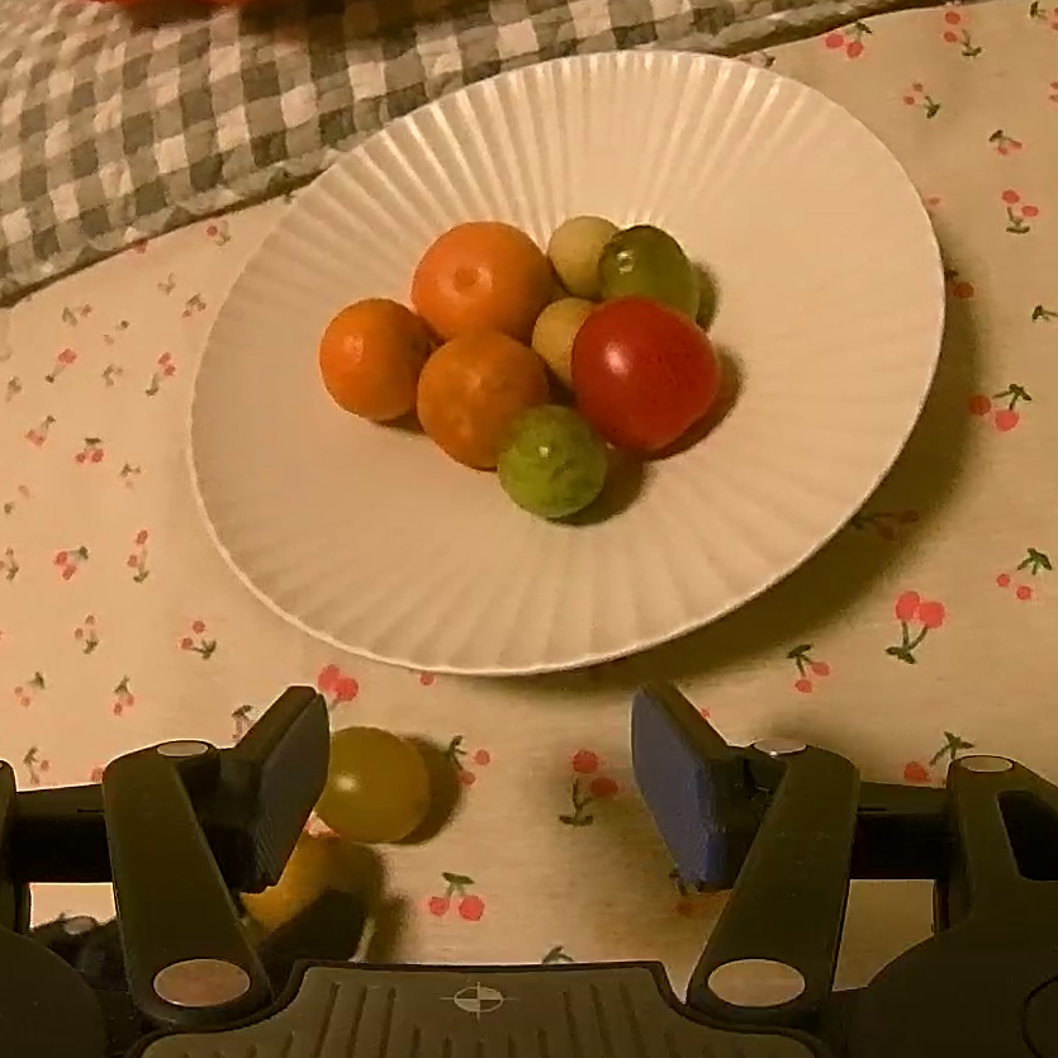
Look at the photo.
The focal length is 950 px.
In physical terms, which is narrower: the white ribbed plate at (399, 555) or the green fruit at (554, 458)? green fruit
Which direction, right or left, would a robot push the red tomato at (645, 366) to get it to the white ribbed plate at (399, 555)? left
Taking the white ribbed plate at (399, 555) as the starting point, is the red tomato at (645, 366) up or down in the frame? up
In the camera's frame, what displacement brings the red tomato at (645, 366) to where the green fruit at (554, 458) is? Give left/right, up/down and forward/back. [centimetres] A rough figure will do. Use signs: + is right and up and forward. -2, -2, -1
